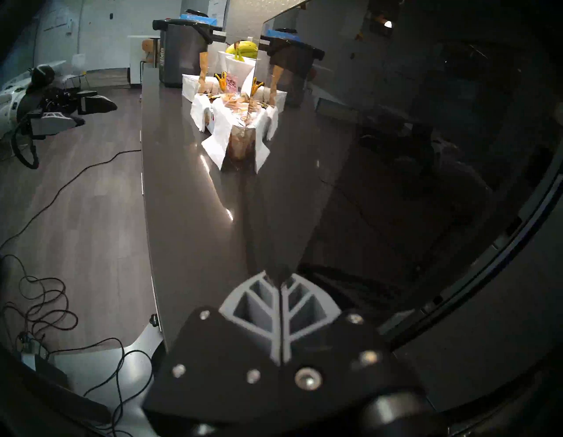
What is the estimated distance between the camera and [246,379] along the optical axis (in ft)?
0.165

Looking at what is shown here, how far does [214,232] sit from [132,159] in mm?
2104

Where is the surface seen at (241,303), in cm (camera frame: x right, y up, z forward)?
(-1.5, -3.7, 8.5)

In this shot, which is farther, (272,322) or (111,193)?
(111,193)

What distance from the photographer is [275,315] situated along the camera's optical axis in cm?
7.8

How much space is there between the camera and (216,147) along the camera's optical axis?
0.523 meters

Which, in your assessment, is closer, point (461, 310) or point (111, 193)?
point (461, 310)

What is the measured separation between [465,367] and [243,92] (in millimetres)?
899

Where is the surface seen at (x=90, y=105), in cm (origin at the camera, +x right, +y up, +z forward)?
(-31.5, 18.0, 29.4)

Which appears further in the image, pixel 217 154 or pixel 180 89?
pixel 180 89

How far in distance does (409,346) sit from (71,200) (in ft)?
6.810

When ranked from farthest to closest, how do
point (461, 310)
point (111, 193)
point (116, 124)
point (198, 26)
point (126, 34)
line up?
point (126, 34) > point (116, 124) > point (111, 193) > point (198, 26) > point (461, 310)

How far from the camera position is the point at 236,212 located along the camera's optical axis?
399mm

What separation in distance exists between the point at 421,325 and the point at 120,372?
3.448 ft

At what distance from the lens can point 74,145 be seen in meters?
1.893

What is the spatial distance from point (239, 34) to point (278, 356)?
175.0cm

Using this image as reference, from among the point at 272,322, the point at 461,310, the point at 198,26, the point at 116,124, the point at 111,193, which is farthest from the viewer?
the point at 116,124

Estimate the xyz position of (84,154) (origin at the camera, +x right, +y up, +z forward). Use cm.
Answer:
(-193.5, 58.9, 182.1)

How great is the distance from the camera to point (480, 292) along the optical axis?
12.7cm

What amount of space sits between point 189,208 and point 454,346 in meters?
0.407

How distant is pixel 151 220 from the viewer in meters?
0.339

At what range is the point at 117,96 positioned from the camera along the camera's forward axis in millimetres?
3273

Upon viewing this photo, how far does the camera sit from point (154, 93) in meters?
0.882
